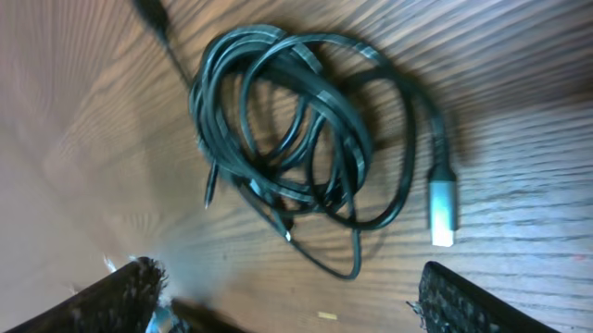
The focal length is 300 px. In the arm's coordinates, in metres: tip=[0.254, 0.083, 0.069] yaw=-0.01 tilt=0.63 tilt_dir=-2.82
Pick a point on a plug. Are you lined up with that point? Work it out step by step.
Plug: at (441, 175)
Going straight down, the gripper lands at: (387, 158)
Gap right in the image ≈ 0.027 m
Gap up in the image ≈ 0.017 m (as if seen from straight overhead; perspective puts the point's pixel below the landing spot)
Image right, in the arm's axes = (cos(yaw), sin(yaw)) = (cos(-0.01), sin(-0.01)) = (1.000, -0.010)
Image up, in the arm's axes = (-sin(yaw), cos(yaw)) = (0.010, 1.000)
Move = gap right × image right + gap up × image up = 0.027 × (1.000, -0.010) + 0.017 × (0.010, 1.000) = (0.027, 0.017) m
Goal = tip + move = (0.254, 0.083) + (0.027, 0.017) = (0.281, 0.100) m
Length of the move = √(0.027² + 0.017²) = 0.032 m
Lined up (within 0.02 m)? 0.032 ≥ 0.02, so no
